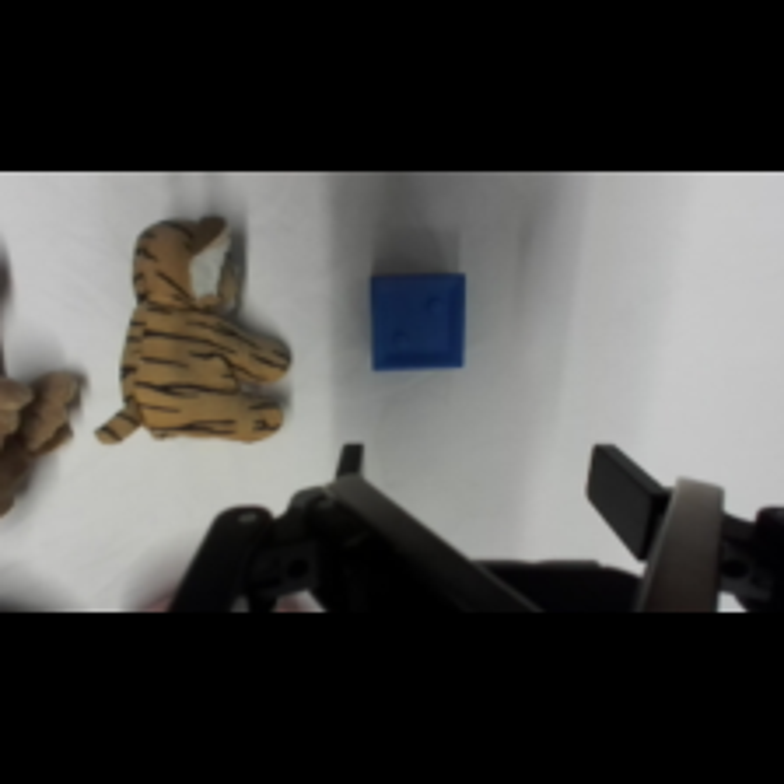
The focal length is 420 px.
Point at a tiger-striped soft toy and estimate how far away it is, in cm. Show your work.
Location: (187, 372)
Endpoints: (194, 225), (194, 435)
Span in pixels = 435 - 225 = 210 px
Actual span ≈ 11.7 cm
Distance from the camera = focal length × actual span / span in pixels = 420 × 11.7 / 210 = 23.4 cm
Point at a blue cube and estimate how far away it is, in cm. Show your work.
Location: (418, 320)
Endpoints: (418, 278), (418, 369)
Span in pixels = 369 - 278 = 91 px
Actual span ≈ 5.4 cm
Distance from the camera = focal length × actual span / span in pixels = 420 × 5.4 / 91 = 24.9 cm
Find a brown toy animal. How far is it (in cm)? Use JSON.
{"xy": [33, 421], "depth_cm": 27.3}
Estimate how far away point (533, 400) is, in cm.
31.6
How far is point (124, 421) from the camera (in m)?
0.22
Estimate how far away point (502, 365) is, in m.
0.31
